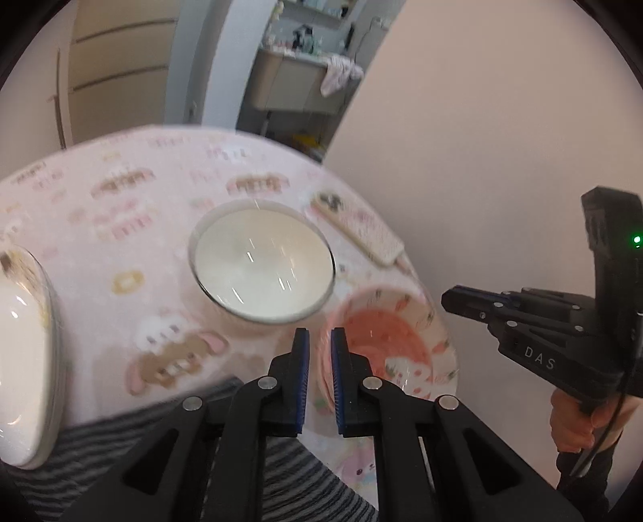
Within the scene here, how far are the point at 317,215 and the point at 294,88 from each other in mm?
1472

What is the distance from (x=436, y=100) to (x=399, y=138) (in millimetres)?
118

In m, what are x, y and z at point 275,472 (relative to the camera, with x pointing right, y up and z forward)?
(-0.030, -0.135, 0.113)

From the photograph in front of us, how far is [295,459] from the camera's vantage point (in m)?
0.128

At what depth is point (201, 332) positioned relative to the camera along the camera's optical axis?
19.1 cm

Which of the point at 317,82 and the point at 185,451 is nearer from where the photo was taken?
the point at 185,451

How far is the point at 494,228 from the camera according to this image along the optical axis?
36.2cm

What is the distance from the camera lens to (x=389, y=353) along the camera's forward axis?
8.51 inches

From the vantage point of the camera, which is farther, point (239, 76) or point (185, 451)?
point (239, 76)

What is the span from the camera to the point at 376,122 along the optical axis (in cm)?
46.7

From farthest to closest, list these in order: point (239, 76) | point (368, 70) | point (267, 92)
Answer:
1. point (267, 92)
2. point (239, 76)
3. point (368, 70)

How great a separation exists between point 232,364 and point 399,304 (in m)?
0.152

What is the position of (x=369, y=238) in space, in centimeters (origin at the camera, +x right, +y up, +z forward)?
(6.7, 3.1, 33.8)

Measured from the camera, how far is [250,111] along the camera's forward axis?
1694mm

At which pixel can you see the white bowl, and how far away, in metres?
(262, 264), 0.229 metres

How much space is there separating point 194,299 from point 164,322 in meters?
0.037

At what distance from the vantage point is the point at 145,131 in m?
0.341

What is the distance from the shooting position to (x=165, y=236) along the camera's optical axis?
0.765 ft
